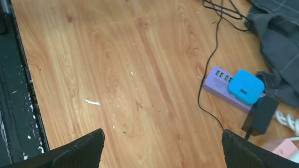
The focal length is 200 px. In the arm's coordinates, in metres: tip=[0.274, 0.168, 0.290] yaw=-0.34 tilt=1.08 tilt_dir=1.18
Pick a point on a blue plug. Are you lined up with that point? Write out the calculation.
Blue plug: pixel (245, 86)
Going straight down, the gripper lands at: (155, 143)
Error right in the image ≈ 0.180 m
Error up in the image ≈ 0.114 m
Image right, in the arm's axes = (cos(yaw), sin(yaw)) = (cos(-0.34), sin(-0.34)) = (0.943, -0.333)
Image up, in the arm's axes = (-sin(yaw), cos(yaw)) = (0.333, 0.943)
Move = error right · image right + error up · image up = 0.180 · (0.943, -0.333) + 0.114 · (0.333, 0.943) = (0.208, 0.048) m
Goal = tip + move = (0.274, 0.168) + (0.208, 0.048) = (0.482, 0.216) m
Length of the move = √(0.208² + 0.048²) = 0.213 m
Lined up (within 0.02 m)? 0.213 ≥ 0.02, so no
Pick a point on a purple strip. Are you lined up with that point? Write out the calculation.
Purple strip: pixel (220, 82)
Going straight down, the gripper lands at: (155, 143)
Error right in the image ≈ 0.133 m
Error up in the image ≈ 0.127 m
Image right, in the arm's axes = (cos(yaw), sin(yaw)) = (cos(-0.34), sin(-0.34)) = (0.943, -0.333)
Image up, in the arm's axes = (-sin(yaw), cos(yaw)) = (0.333, 0.943)
Move = error right · image right + error up · image up = 0.133 · (0.943, -0.333) + 0.127 · (0.333, 0.943) = (0.168, 0.075) m
Goal = tip + move = (0.274, 0.168) + (0.168, 0.075) = (0.442, 0.243) m
Length of the move = √(0.168² + 0.075²) = 0.184 m
Lined up (within 0.02 m)? 0.184 ≥ 0.02, so no
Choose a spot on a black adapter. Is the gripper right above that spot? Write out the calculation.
Black adapter: pixel (260, 114)
Going straight down, the gripper lands at: (155, 143)
Error right in the image ≈ 0.193 m
Error up in the image ≈ 0.052 m
Image right, in the arm's axes = (cos(yaw), sin(yaw)) = (cos(-0.34), sin(-0.34)) = (0.943, -0.333)
Image up, in the arm's axes = (-sin(yaw), cos(yaw)) = (0.333, 0.943)
Move = error right · image right + error up · image up = 0.193 · (0.943, -0.333) + 0.052 · (0.333, 0.943) = (0.199, -0.015) m
Goal = tip + move = (0.274, 0.168) + (0.199, -0.015) = (0.473, 0.153) m
Length of the move = √(0.199² + (-0.015)²) = 0.200 m
Lined up (within 0.02 m)? 0.200 ≥ 0.02, so no
